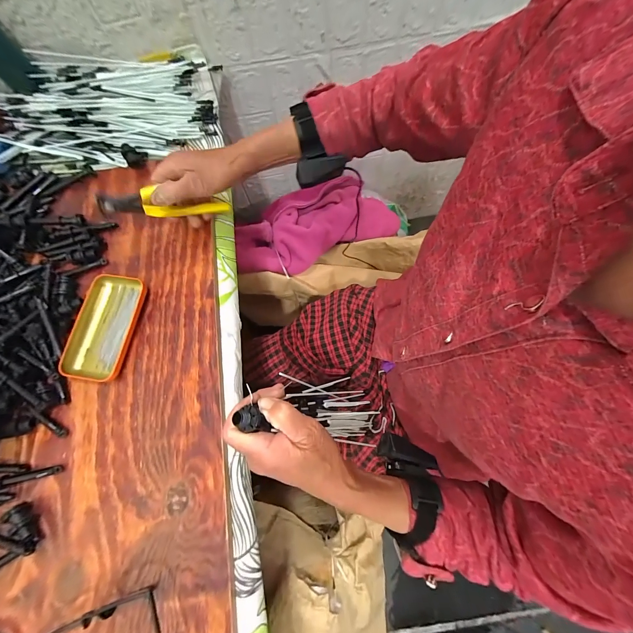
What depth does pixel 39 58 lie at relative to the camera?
0.49 metres

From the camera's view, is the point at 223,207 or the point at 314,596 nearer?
the point at 223,207

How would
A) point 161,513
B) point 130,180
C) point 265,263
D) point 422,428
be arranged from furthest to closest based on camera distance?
point 265,263
point 130,180
point 422,428
point 161,513

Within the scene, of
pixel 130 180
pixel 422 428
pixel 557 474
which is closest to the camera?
pixel 557 474

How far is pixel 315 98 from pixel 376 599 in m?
1.11

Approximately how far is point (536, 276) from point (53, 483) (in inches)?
21.47

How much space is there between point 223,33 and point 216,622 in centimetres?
92.2

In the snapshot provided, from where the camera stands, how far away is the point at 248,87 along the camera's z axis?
25.20 inches

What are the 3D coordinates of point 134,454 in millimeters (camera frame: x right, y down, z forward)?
(-227, 172, 345)

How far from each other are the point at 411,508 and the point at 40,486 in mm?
445

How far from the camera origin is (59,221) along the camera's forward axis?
1.435 ft

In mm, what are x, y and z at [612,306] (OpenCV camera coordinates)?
(151, -5, 141)

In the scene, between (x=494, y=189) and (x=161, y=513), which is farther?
(x=161, y=513)

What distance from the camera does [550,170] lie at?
0.537 feet

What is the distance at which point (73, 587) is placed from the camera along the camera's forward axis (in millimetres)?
311

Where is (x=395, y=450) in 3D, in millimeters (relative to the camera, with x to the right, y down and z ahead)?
(93, 156, 323)

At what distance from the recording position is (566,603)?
0.23 metres

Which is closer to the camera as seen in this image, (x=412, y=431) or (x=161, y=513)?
(x=161, y=513)

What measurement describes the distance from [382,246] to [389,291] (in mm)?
343

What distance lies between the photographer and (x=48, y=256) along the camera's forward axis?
1.429 feet

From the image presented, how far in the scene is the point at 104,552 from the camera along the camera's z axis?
318 millimetres

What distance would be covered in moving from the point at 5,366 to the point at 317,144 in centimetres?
49.9

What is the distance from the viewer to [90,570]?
12.38 inches
